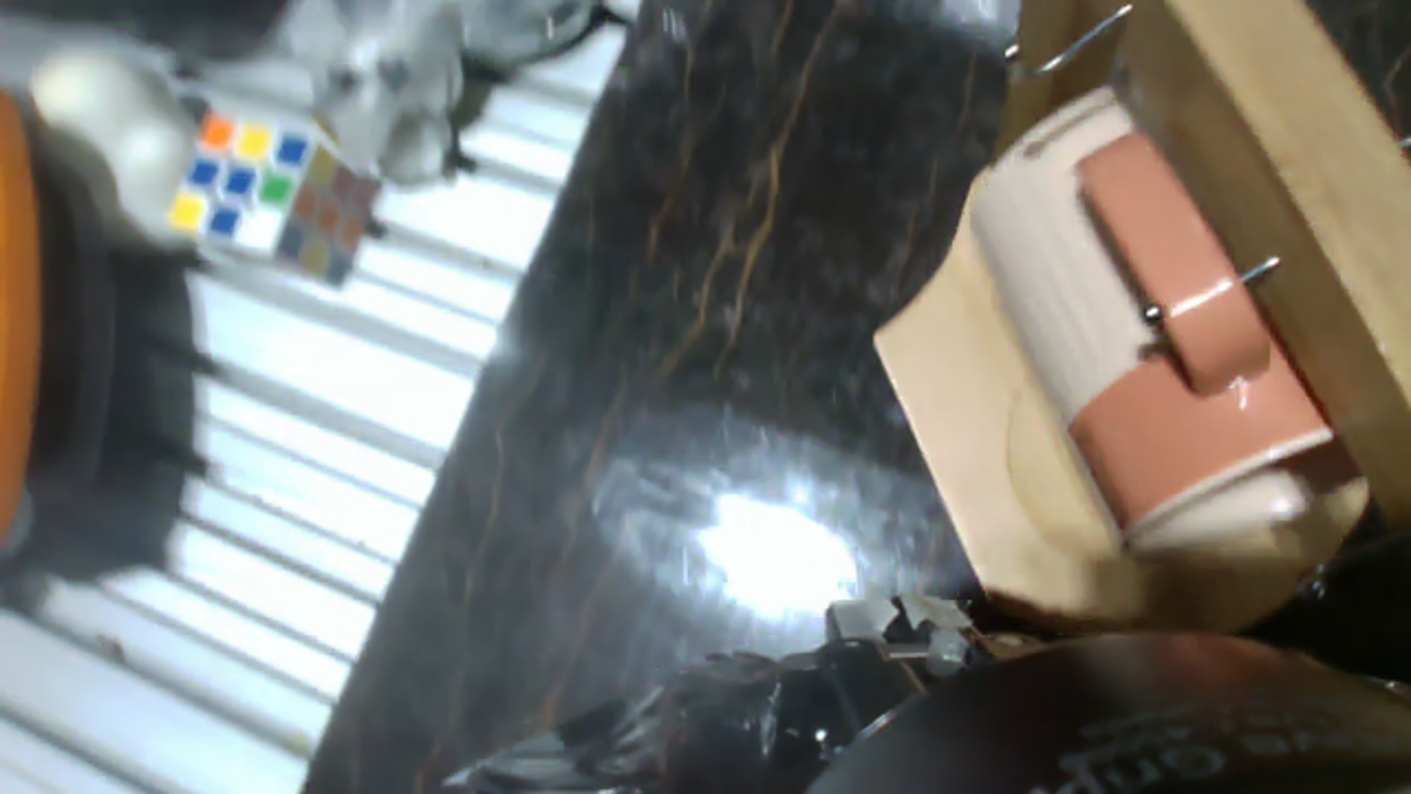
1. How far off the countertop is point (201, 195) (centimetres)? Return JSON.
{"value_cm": 5.6}
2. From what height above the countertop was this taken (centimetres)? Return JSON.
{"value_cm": 41.0}
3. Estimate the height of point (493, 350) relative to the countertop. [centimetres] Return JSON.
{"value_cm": 0.0}
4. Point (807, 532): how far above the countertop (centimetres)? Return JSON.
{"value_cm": 0.0}
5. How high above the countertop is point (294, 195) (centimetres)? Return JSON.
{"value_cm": 5.2}
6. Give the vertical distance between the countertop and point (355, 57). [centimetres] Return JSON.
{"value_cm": 6.1}
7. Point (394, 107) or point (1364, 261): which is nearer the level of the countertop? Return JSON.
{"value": "point (394, 107)"}
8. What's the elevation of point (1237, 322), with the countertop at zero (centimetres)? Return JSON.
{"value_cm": 20.1}
